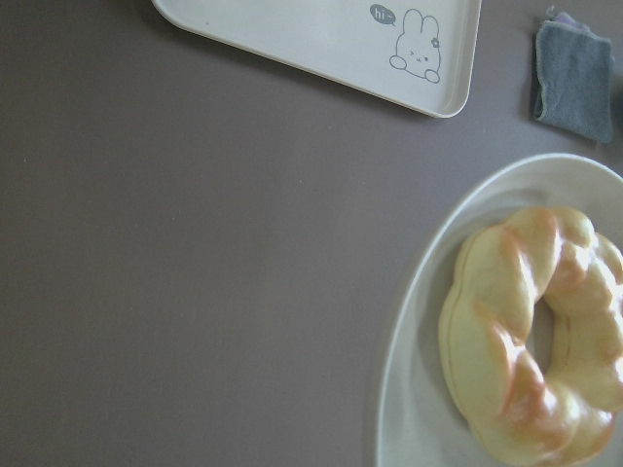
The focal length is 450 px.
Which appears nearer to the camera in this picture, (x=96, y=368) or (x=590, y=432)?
(x=590, y=432)

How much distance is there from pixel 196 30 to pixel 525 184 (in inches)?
10.34

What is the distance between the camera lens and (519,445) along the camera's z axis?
159 mm

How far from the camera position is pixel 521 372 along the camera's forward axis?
0.511 feet

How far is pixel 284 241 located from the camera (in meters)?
0.378

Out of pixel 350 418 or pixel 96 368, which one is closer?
pixel 96 368

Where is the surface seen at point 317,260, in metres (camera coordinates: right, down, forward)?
(0.005, 0.021, 0.392)

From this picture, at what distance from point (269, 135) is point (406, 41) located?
16.9 centimetres

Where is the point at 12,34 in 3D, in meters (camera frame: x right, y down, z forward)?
(-0.196, -0.132, 0.293)

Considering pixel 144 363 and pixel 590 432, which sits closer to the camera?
pixel 590 432

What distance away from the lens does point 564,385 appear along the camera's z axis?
17.4 centimetres

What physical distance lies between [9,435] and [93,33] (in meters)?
0.278

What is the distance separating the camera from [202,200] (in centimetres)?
34.8

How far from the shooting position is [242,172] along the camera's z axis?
36.2 cm

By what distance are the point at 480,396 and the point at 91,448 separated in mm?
285

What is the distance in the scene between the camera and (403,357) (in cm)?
16.0

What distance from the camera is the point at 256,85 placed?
1.198ft

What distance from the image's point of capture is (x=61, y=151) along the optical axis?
307 mm

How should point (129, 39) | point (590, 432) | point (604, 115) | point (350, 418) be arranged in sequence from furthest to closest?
point (604, 115), point (350, 418), point (129, 39), point (590, 432)

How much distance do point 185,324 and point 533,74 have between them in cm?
45.2

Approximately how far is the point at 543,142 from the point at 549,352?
1.298 feet

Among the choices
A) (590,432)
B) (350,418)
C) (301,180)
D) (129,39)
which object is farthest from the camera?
(350,418)

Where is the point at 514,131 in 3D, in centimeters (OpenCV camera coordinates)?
(22.0, -11.3, 49.1)
